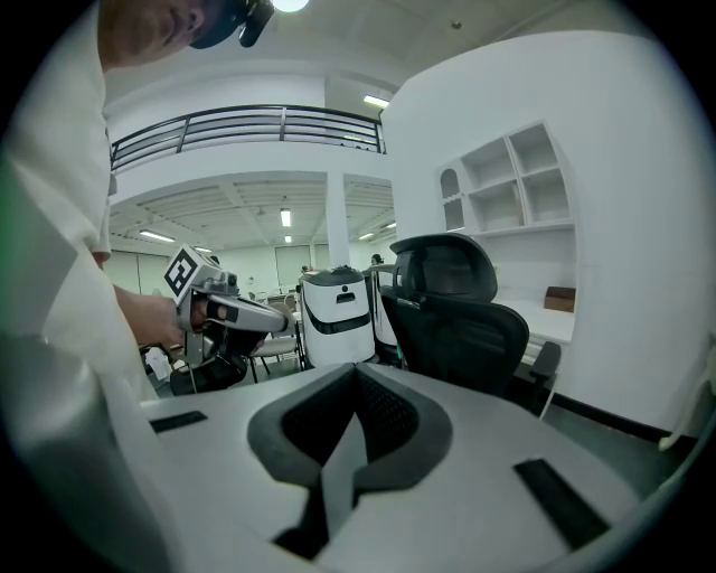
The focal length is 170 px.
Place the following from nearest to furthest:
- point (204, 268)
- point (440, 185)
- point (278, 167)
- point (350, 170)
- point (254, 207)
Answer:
point (204, 268) < point (440, 185) < point (278, 167) < point (350, 170) < point (254, 207)

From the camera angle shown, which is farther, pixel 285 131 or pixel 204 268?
pixel 285 131

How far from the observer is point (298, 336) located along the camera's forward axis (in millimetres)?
1491

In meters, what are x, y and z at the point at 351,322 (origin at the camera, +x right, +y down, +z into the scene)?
(-0.066, 0.341, 1.381)

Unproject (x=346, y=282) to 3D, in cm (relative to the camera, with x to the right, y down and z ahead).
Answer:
(-11.0, 0.4, 136.0)

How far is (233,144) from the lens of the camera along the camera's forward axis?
4.832ft

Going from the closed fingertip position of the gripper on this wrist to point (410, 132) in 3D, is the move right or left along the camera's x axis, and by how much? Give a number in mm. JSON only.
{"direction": "right", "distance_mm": 648}

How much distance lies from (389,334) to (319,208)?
10.983 ft

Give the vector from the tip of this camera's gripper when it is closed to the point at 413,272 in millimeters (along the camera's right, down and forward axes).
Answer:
(147, -78, 321)

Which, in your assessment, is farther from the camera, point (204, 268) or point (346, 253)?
point (346, 253)

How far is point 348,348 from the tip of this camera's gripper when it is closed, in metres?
1.36

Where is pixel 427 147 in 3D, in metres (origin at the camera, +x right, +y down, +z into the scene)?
(0.751, -1.489, 1.491)

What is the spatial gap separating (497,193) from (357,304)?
55.76 inches

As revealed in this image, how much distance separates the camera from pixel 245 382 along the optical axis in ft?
4.51

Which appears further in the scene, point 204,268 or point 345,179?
point 345,179

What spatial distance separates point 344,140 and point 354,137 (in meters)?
0.20

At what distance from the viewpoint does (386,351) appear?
1.70 metres

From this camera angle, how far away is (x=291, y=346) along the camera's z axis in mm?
1399

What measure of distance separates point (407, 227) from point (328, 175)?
1259 millimetres

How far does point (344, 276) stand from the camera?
1368 millimetres

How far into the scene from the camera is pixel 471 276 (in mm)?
343

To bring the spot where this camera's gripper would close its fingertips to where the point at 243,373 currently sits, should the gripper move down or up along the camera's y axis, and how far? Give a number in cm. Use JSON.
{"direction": "down", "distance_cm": 61.5}

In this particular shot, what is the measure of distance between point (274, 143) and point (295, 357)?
2.81 metres

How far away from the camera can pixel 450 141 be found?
1.22 metres

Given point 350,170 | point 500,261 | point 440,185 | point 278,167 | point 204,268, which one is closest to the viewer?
point 204,268

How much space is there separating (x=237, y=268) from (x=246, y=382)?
3.98 m

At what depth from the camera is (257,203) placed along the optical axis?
2.93 metres
